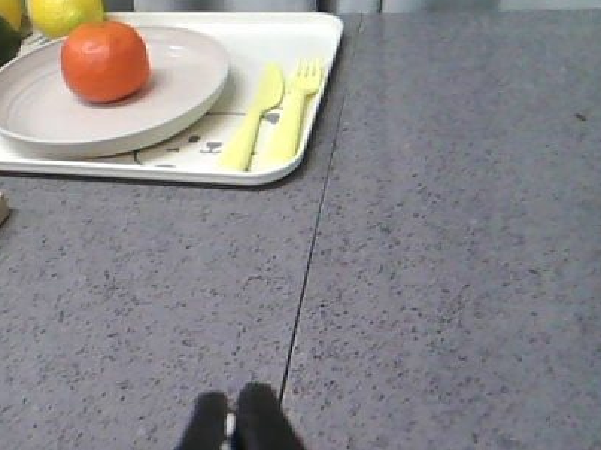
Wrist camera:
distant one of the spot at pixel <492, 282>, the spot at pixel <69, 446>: The spot at pixel <492, 282>
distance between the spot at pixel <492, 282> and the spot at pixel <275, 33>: 14 inches
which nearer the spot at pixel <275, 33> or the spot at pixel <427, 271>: The spot at pixel <427, 271>
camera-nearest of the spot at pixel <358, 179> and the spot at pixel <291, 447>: The spot at pixel <291, 447>
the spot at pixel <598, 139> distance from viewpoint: 21 inches
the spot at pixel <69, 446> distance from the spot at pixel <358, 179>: 10 inches
